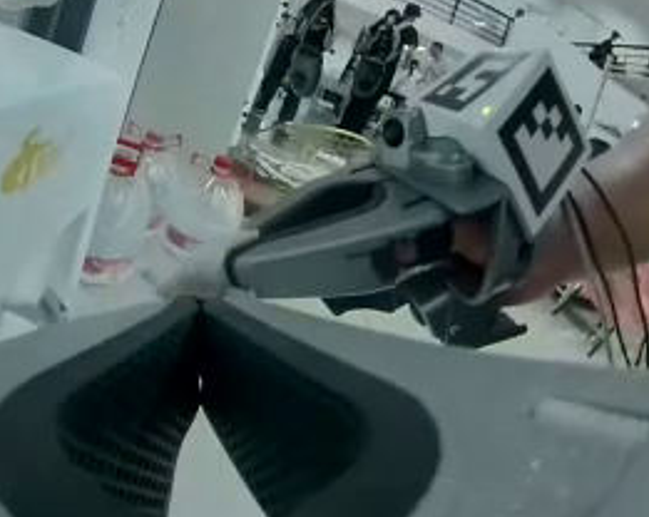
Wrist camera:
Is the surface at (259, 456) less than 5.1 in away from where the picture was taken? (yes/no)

yes

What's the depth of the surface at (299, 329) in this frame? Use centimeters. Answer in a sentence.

From the viewpoint of this photo, the surface at (299, 329) is 9.7 cm away.

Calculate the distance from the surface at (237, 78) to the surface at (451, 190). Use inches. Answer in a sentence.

Measured point to point, the surface at (237, 78) and the surface at (451, 190) are 49.2 in apart.

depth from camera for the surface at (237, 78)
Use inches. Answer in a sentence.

The surface at (237, 78) appears at a camera distance of 48.0 in.

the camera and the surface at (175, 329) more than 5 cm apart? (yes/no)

yes

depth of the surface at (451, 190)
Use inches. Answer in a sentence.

The surface at (451, 190) sits 7.2 in from the camera.

